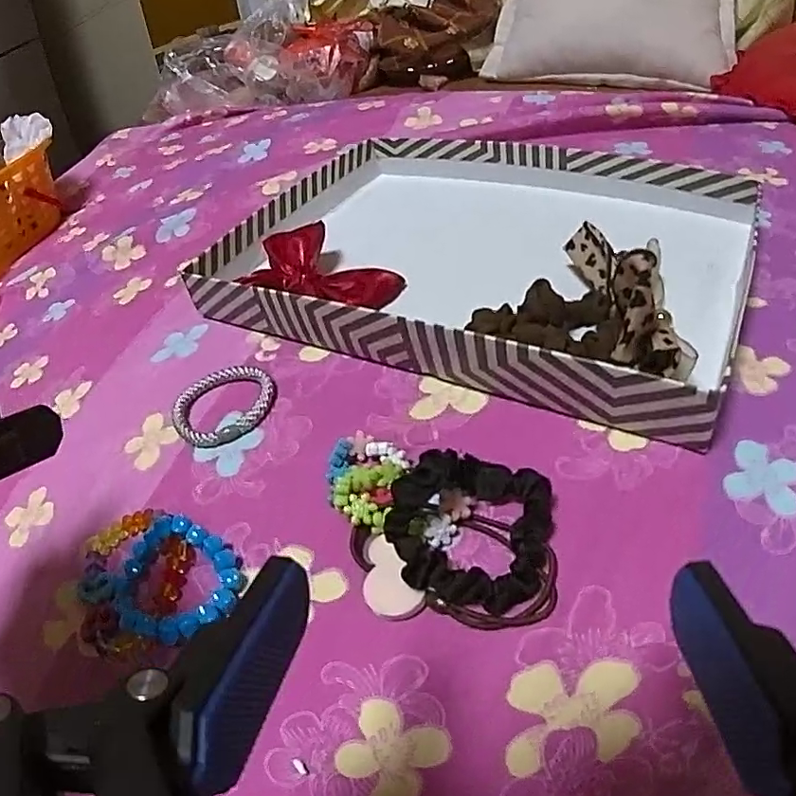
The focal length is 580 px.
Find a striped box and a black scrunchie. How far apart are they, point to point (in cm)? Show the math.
Striped box: at (660, 408), depth ≈ 23.0 cm
Black scrunchie: at (461, 592), depth ≈ 19.4 cm
Difference in the image plane ≈ 10.3 cm
Depth difference = 23.0 - 19.4 = 3.6 cm
Straight-line distance = √(difference in the image plane² + depth difference²) = √(10.3² + 3.6²) = 10.9 cm
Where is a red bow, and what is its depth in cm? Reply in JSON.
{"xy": [292, 250], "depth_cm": 35.3}
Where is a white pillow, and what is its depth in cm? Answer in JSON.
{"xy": [597, 7], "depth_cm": 75.0}
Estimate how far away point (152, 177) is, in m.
0.620
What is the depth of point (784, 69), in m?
0.581
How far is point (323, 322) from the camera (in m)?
0.295
